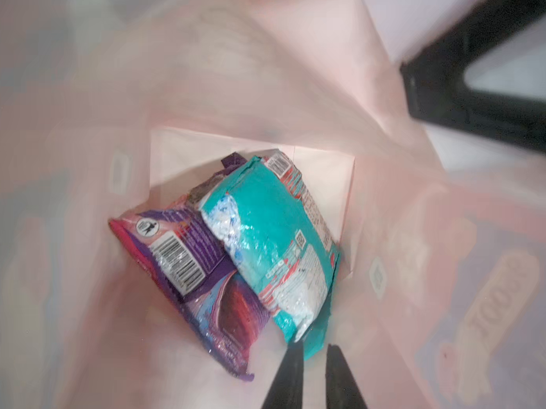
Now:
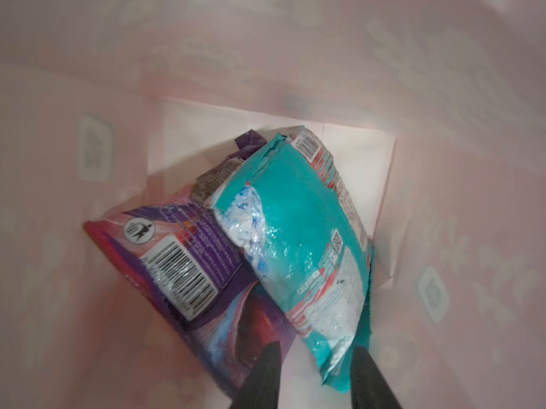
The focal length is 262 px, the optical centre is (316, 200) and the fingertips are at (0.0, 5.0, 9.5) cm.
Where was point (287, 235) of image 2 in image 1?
[257, 232]
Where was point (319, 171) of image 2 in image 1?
[287, 185]
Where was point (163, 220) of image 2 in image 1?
[165, 220]
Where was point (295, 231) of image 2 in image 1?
[264, 229]
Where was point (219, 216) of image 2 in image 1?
[205, 216]
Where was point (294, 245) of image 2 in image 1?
[263, 240]
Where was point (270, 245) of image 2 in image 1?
[244, 239]
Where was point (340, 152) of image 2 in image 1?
[309, 170]
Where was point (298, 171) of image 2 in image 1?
[268, 184]
